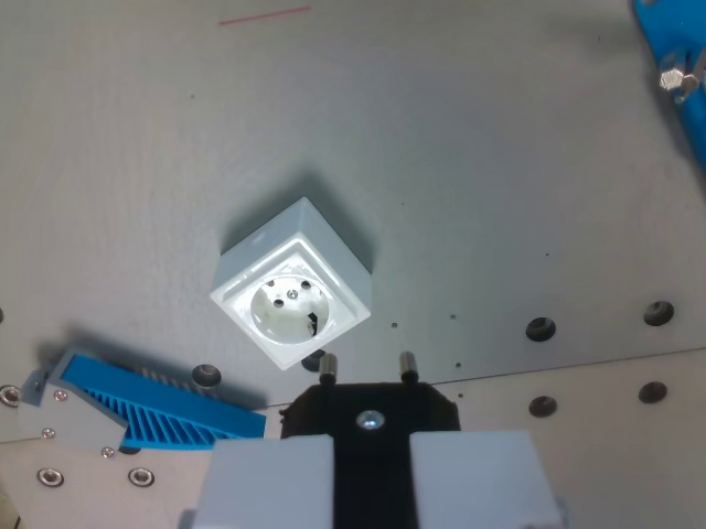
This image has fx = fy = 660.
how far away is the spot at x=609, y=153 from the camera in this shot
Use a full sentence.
Seen from the camera, the spot at x=609, y=153 lies at a depth of 359mm.
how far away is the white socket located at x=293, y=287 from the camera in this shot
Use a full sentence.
Seen from the camera, the white socket located at x=293, y=287 lies at a depth of 355mm.
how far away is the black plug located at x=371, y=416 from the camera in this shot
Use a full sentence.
Seen from the camera, the black plug located at x=371, y=416 lies at a depth of 116mm.
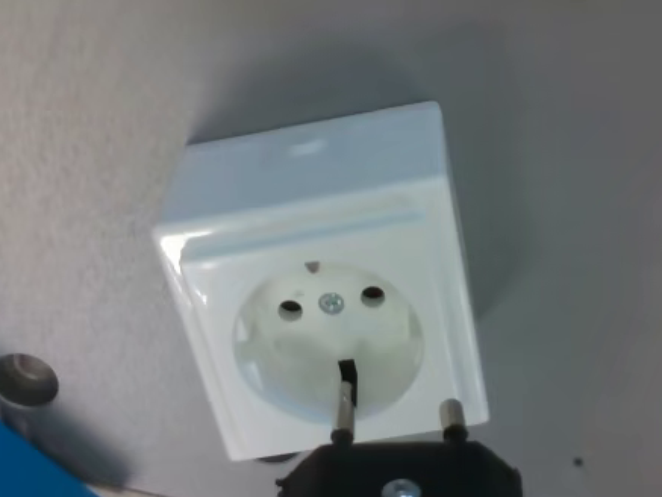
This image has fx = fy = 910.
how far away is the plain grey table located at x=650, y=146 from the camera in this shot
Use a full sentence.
Seen from the camera, the plain grey table located at x=650, y=146 lies at a depth of 219mm.
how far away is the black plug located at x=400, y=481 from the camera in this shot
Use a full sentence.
Seen from the camera, the black plug located at x=400, y=481 lies at a depth of 114mm.
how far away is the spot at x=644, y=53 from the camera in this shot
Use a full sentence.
Seen from the camera, the spot at x=644, y=53 lies at a depth of 209mm.
